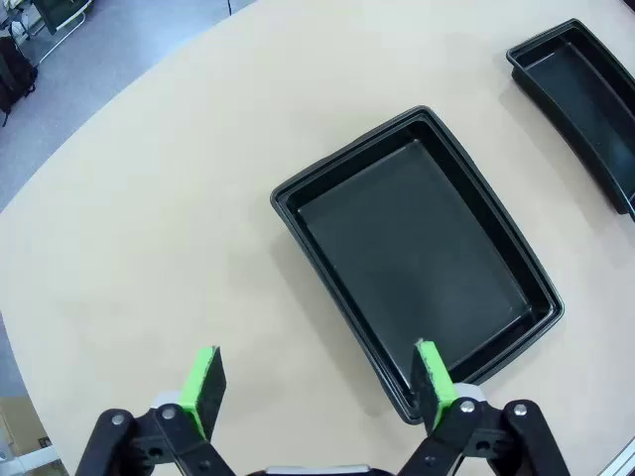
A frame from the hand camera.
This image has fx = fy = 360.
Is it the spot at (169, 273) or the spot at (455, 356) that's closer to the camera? The spot at (455, 356).
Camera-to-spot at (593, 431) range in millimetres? About 211 millimeters.
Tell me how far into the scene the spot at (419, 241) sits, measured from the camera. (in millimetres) About 261 millimeters.
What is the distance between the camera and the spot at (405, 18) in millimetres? About 300 millimeters.
